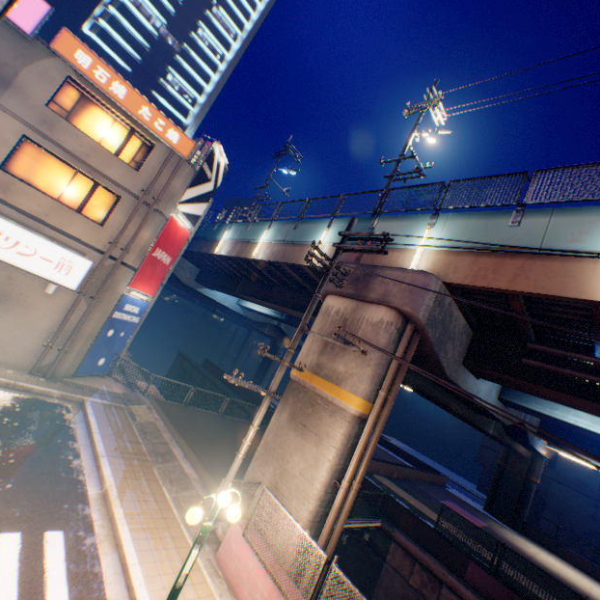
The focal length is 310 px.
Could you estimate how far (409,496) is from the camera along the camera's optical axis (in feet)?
70.7

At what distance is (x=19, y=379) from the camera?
11951 mm

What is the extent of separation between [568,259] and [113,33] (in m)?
48.4

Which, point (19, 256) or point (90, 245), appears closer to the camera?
point (19, 256)

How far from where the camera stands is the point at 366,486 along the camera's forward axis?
1655 cm

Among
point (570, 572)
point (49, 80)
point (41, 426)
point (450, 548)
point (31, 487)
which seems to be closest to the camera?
point (31, 487)

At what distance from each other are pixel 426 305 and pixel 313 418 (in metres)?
4.80

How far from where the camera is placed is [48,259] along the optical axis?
12.7m

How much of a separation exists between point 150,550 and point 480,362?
11.1m

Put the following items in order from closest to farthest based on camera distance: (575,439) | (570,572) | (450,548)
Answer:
(450,548) → (575,439) → (570,572)

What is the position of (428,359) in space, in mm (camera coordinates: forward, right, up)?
(10502, 4406, -2019)

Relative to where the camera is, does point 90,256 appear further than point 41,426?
Yes

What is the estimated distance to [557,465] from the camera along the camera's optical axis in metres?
35.4

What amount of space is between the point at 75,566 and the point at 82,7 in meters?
48.8

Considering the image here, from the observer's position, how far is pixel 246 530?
7288 mm

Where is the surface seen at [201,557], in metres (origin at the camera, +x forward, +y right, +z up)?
(7.59, -2.41, -6.27)

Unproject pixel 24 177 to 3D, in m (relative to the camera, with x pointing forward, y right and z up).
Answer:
(12.42, -10.98, 4.92)

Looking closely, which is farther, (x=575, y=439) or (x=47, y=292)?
(x=575, y=439)

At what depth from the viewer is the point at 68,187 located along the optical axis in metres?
13.3

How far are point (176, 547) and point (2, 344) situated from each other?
430 inches

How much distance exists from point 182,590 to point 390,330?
7741 mm

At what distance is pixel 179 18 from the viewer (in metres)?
38.6

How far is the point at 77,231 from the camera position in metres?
13.3
